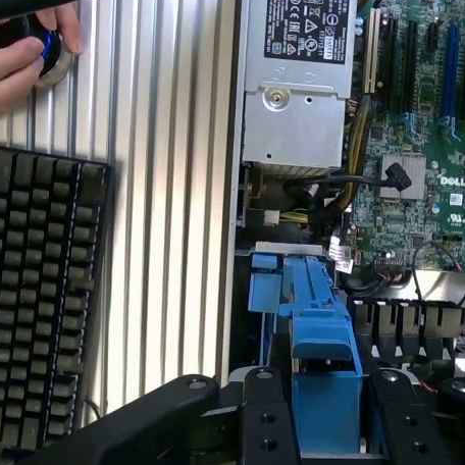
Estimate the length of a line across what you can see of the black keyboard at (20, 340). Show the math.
True span ~ 28.9 cm
Endpoints: (7, 446), (44, 155)
Span in pixels = sqrt((44 - 7)**2 + (446 - 155)**2) = 293 px
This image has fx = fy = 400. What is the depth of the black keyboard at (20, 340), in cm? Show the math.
Depth = focal length * true span / span in pixels = 400 * 28.9 / 293 = 39.5 cm
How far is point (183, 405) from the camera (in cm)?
9.3
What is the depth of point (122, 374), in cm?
43.2
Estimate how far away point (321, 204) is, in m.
0.392
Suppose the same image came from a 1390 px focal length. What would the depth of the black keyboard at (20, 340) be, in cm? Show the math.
Depth = focal length * true span / span in pixels = 1390 * 28.9 / 293 = 137.1 cm
